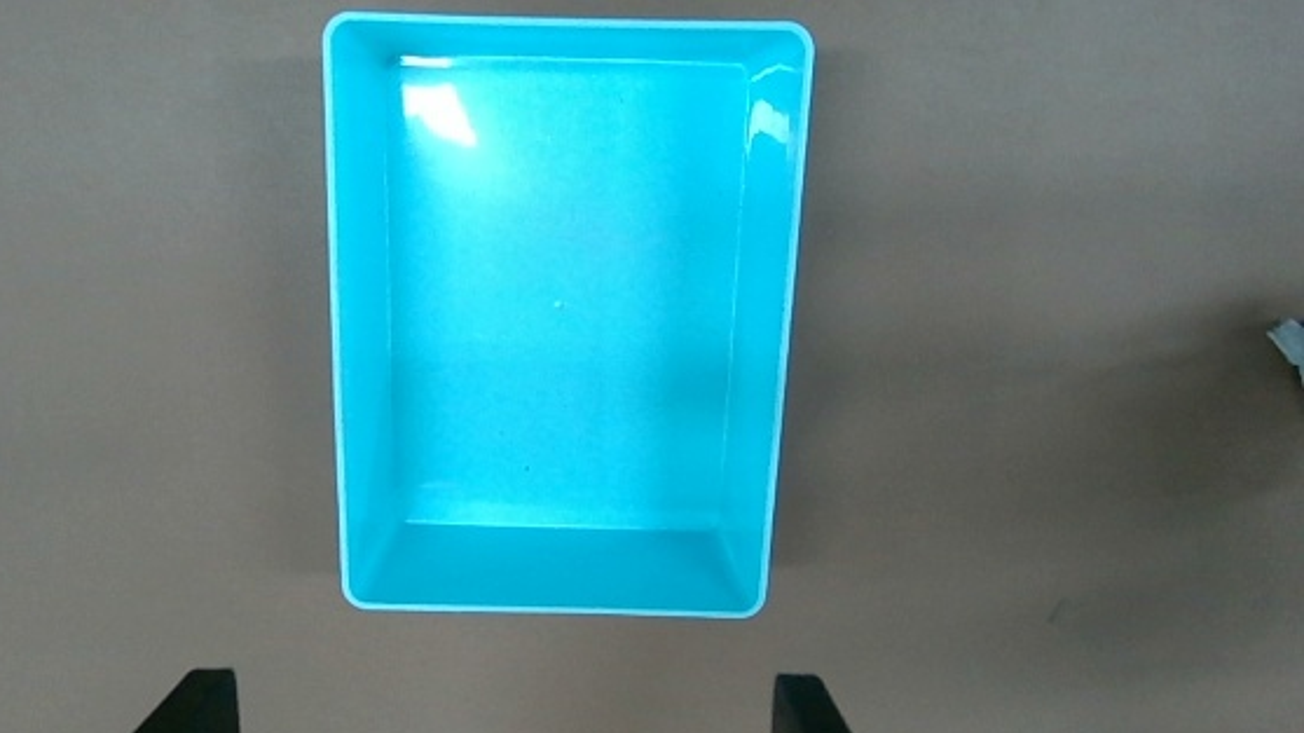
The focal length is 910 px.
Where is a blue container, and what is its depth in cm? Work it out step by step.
Pixel: (567, 26)
Edge pixels: (330, 312), (792, 320)
Size in the image = √((792 − 330)² + (320 − 312)²) = 462 px
Real size ≈ 24.5 cm
Distance = focal length × real size / size in the image = 910 × 24.5 / 462 = 48.3 cm
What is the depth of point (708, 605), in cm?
52.7
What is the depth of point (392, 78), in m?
0.543
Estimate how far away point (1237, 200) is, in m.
0.562
